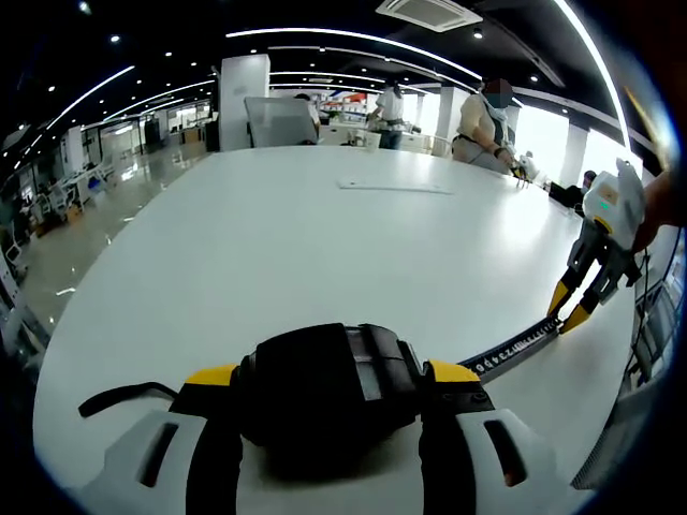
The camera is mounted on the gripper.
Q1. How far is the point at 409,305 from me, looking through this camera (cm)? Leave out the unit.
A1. 21.2

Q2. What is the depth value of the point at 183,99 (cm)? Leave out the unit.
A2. 326.0

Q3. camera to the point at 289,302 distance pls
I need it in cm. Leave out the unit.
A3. 20.4

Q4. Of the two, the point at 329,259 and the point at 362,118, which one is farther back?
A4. point at 362,118

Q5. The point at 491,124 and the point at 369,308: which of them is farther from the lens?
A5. point at 491,124

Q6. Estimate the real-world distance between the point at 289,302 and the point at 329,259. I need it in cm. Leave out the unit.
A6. 7.8

